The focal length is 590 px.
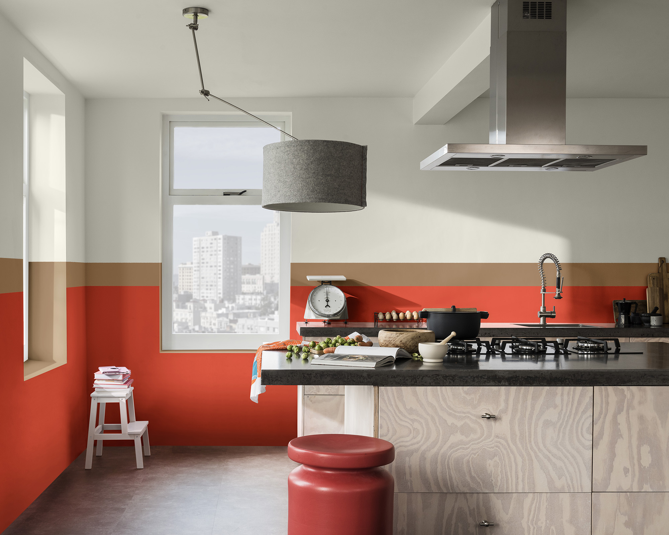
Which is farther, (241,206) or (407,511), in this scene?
(241,206)

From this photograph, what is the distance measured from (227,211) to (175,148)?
25.7 inches

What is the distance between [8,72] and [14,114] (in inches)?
8.8

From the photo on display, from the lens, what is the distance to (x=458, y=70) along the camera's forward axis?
359 centimetres

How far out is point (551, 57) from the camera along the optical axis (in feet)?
9.45

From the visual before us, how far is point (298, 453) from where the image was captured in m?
2.02

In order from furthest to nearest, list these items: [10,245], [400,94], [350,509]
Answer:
[400,94], [10,245], [350,509]

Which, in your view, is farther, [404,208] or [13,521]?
[404,208]

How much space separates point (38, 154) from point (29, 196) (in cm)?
30

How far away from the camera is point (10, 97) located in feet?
10.6

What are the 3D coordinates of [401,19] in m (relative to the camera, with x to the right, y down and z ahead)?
(0.37, -1.35, 3.22)

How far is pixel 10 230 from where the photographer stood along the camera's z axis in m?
3.25

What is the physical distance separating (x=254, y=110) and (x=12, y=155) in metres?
1.88

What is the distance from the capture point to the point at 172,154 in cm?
475

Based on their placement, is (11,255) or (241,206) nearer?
(11,255)

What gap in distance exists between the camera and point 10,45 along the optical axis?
3.26 metres

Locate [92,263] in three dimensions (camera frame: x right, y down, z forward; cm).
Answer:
(-188, -3, 459)

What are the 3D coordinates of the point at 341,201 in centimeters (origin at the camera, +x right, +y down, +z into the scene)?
(3, -25, 228)

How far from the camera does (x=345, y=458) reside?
6.41 ft

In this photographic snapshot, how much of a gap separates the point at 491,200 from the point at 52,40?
10.6 ft

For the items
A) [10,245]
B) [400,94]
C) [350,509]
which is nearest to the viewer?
[350,509]

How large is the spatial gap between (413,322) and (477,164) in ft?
5.46

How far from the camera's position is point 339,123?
4.64 metres
